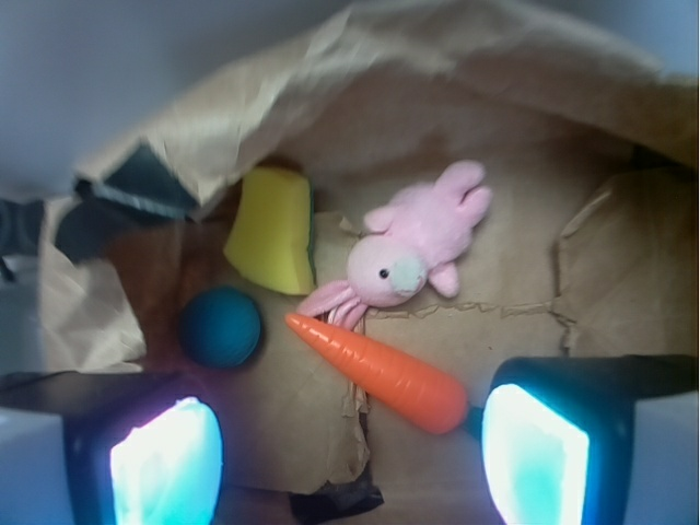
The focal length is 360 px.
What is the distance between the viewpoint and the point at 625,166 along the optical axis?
17.0cm

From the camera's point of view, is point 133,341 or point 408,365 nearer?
point 133,341

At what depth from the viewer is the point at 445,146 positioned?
7.07 inches

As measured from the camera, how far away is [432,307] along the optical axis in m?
0.193

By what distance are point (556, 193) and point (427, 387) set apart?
0.118m

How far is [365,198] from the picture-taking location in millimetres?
194

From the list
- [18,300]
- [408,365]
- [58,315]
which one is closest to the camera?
[58,315]

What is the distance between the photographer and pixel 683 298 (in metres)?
0.162

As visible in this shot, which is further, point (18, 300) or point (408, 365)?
point (18, 300)

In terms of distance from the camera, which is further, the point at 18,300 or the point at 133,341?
the point at 18,300

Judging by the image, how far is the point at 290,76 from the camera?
0.339ft

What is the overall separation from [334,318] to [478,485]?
0.382ft

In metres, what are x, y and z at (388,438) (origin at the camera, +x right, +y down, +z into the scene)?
(0.030, 0.091, 0.191)

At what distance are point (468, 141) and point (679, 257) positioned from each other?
119 millimetres

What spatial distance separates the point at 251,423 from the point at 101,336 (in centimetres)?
12.4

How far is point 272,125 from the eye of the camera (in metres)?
0.107

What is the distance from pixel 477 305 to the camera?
0.189m

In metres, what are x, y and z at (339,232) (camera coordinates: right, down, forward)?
(0.004, -0.019, 0.192)

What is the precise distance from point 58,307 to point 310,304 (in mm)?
107

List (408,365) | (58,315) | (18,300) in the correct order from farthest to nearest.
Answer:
(18,300)
(408,365)
(58,315)

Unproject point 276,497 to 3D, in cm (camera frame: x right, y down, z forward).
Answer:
(-3.2, 13.1, 20.0)

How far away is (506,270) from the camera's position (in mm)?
186

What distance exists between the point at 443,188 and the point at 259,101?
0.097 m
